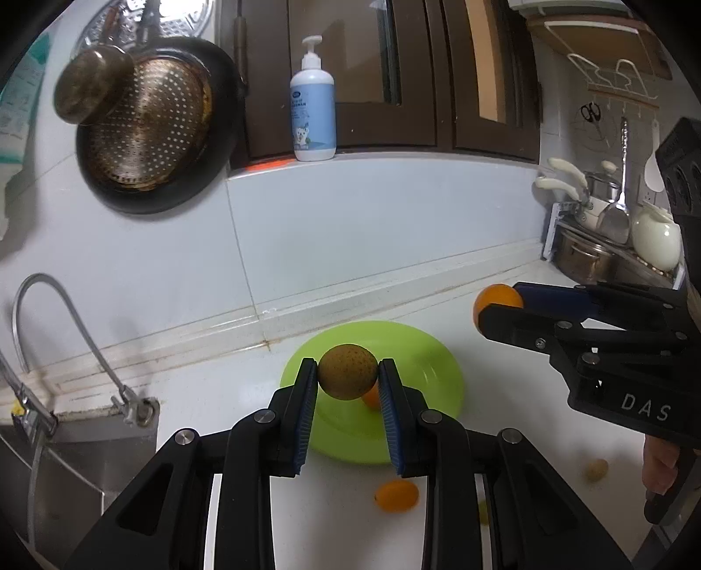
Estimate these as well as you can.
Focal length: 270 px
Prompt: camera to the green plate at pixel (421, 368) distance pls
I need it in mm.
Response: ~326 mm

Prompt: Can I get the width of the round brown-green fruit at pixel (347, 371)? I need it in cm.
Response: ~2.5 cm

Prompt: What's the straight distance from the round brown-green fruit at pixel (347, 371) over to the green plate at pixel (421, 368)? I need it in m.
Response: ~0.246 m

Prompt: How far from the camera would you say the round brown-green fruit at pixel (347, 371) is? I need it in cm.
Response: ~10.6 cm

